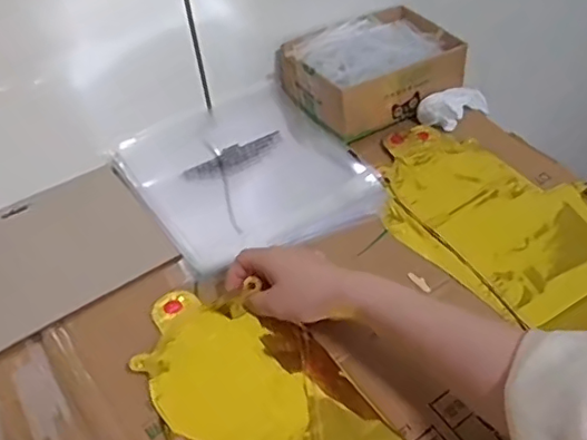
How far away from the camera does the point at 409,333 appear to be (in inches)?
17.22

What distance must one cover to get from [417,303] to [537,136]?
125.7 cm

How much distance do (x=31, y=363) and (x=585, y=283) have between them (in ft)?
1.576

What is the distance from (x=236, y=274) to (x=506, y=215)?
10.91 inches

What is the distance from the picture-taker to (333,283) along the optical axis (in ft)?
1.609

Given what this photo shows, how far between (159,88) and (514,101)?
3.418 feet

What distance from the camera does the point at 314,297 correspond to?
0.493 meters

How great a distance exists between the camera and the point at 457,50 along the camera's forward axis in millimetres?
715

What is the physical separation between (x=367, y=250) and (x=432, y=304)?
171mm

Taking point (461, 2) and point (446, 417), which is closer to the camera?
point (446, 417)

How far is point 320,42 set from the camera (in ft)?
2.380

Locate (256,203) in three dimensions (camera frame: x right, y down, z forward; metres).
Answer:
(-0.045, -0.022, 0.839)

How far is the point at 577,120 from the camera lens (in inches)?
57.89

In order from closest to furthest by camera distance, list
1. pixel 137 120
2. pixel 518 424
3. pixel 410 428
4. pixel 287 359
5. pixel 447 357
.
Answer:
pixel 518 424 → pixel 447 357 → pixel 410 428 → pixel 287 359 → pixel 137 120

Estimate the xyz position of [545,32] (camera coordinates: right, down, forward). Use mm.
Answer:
(569, -425, 1355)

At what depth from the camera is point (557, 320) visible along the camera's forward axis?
542 millimetres

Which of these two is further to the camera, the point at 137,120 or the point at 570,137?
the point at 570,137

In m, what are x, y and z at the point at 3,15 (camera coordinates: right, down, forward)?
(-0.270, -0.194, 0.645)

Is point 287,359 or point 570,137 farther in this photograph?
point 570,137

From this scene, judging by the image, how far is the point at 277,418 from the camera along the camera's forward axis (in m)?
0.486

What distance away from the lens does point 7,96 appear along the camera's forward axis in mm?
671

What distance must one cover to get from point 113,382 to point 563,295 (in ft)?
1.290

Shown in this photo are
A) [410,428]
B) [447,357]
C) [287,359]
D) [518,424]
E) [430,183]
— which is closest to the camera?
[518,424]
